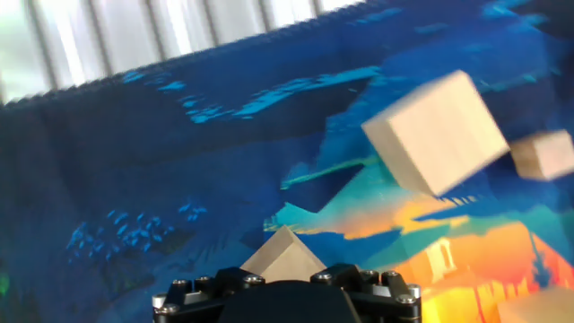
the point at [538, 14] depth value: 32.2cm
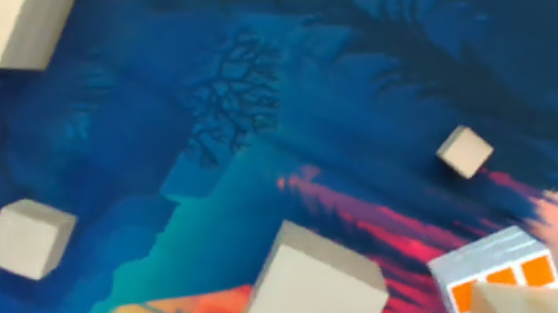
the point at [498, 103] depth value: 39.5cm
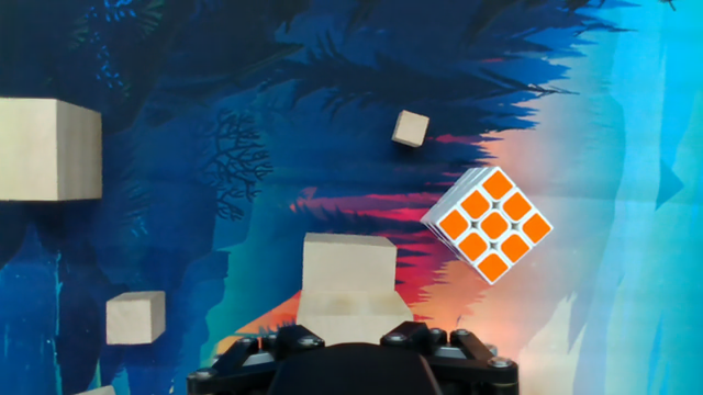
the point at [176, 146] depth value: 35.9cm
